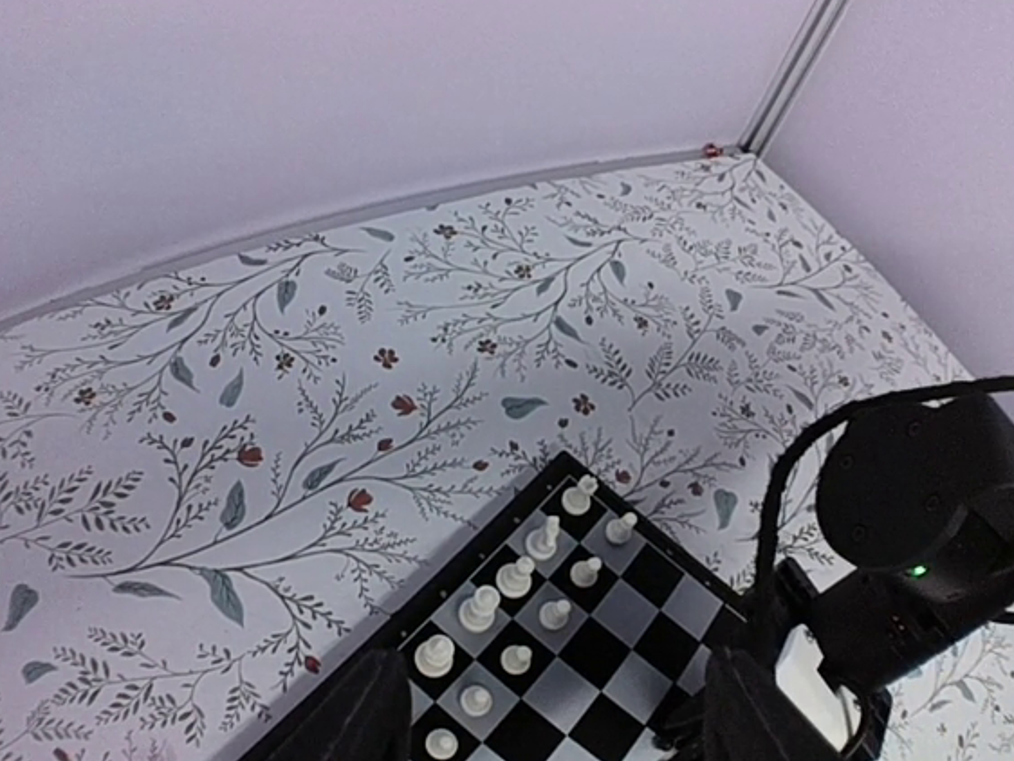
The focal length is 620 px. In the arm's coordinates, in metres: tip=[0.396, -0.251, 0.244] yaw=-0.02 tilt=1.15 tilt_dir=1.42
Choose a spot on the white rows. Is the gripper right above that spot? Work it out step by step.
White rows: at (516, 577)
Spot straight below the gripper: (425, 749)
Error right in the picture ≈ 0.040 m
Error up in the picture ≈ 0.095 m
Picture right, in the arm's axes = (cos(yaw), sin(yaw)) = (cos(-0.02), sin(-0.02)) = (1.000, -0.020)
Picture up, in the arm's axes = (-sin(yaw), cos(yaw)) = (0.020, 1.000)
Move = error right × picture right + error up × picture up = 0.040 × (1.000, -0.020) + 0.095 × (0.020, 1.000) = (0.042, 0.094) m
Target = tip + move = (0.396, -0.251) + (0.042, 0.094) = (0.438, -0.157) m
Distance to move = √(0.042² + 0.094²) = 0.103 m
Lined up (within 0.02 m)? 0.103 ≥ 0.02, so no
